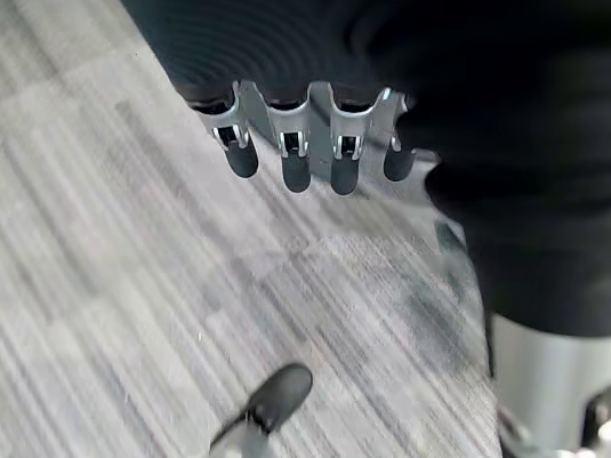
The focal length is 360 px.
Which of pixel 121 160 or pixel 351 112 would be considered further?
pixel 121 160

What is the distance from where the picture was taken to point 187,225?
595 millimetres

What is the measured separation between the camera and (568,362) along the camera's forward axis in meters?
0.068

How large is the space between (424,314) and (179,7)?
0.582 meters

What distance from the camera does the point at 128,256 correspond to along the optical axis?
577 mm

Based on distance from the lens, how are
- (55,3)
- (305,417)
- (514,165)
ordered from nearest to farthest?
(514,165) < (305,417) < (55,3)

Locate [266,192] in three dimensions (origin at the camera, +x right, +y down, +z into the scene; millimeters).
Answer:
(-66, -62, 620)

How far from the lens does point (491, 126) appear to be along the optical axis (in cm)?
5.8

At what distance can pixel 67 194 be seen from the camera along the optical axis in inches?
23.52

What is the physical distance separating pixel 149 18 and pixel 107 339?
567mm

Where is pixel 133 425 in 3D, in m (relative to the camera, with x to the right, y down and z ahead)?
(-0.241, 0.277, 0.514)

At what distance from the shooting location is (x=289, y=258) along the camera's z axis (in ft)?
1.941

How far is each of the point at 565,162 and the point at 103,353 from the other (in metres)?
0.620

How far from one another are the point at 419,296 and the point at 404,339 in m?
0.076

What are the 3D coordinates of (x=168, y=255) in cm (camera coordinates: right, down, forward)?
(-21.5, 4.2, 58.1)

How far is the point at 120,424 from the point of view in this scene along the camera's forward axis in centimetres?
51.4

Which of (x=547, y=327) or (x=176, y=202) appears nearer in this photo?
(x=547, y=327)

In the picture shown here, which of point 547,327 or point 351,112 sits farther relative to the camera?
point 351,112

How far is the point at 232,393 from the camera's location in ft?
1.750

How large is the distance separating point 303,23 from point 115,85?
0.696 metres

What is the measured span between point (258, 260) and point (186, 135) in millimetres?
254

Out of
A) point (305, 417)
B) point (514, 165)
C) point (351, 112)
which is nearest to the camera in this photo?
point (514, 165)

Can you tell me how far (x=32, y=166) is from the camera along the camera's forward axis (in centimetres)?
60.6
